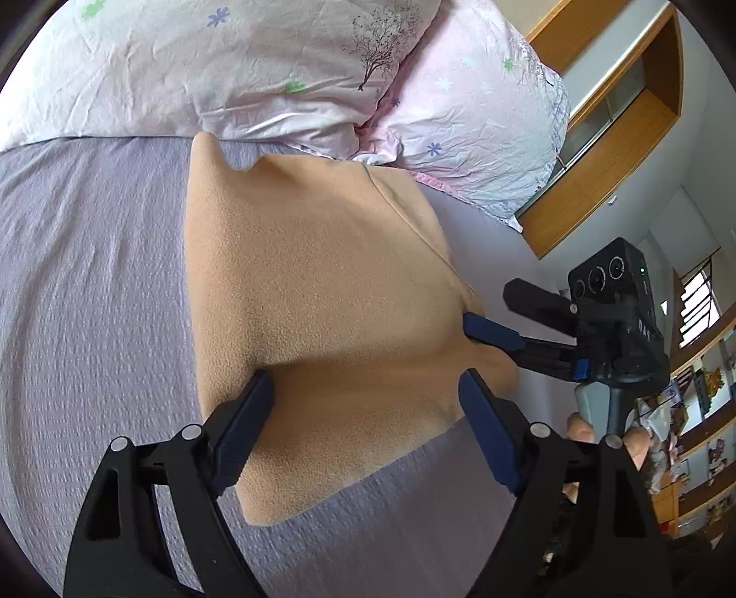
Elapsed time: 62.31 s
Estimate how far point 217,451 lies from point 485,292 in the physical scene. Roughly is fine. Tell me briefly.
~345 millimetres
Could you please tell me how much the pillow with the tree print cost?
Can't tell from the photo.
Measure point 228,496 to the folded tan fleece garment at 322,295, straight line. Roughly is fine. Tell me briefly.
Around 108 millimetres, point to point.
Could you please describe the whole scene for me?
A piece of soft tan cloth lies on a bed with a greyish-purple sheet, with two pale printed pillows behind it. Dark gripper fingers with blue pads reach in from the bottom, and on the right a hand holds another black gripper device that touches the cloth. Wooden shelving and a bright window can be seen in the background on the right.
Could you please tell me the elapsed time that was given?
The elapsed time given is 62.31 s.
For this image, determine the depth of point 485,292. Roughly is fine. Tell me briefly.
343 millimetres from the camera.
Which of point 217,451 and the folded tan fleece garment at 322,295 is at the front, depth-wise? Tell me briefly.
Point 217,451, by the look of it.
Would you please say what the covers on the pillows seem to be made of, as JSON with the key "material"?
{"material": "fabric"}
